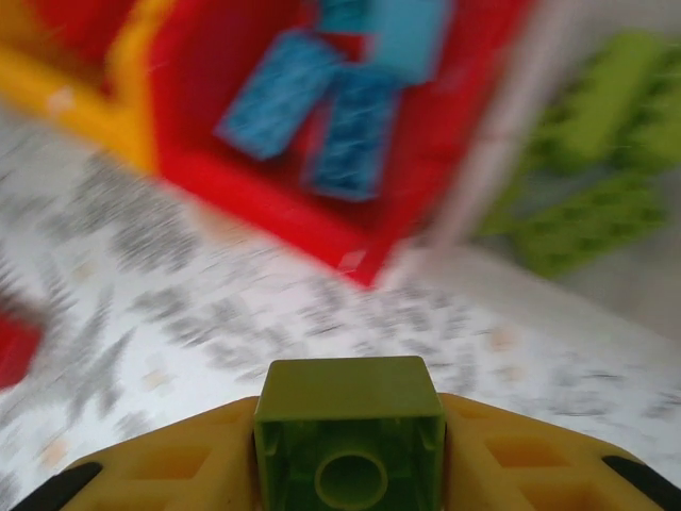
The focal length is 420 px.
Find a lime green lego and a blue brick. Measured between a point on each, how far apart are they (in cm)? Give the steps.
Lime green lego: pixel (348, 428), depth ~ 7.9 cm
Blue brick: pixel (294, 75), depth ~ 20.6 cm
Difference in the image plane ~ 12.5 cm
Depth difference = 20.6 - 7.9 = 12.7 cm
Straight-line distance = sqrt(difference in the image plane**2 + depth difference**2) = sqrt(12.5**2 + 12.7**2) = 17.8 cm
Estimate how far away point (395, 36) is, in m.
0.199
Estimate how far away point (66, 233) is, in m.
0.236
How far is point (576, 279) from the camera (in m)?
0.213
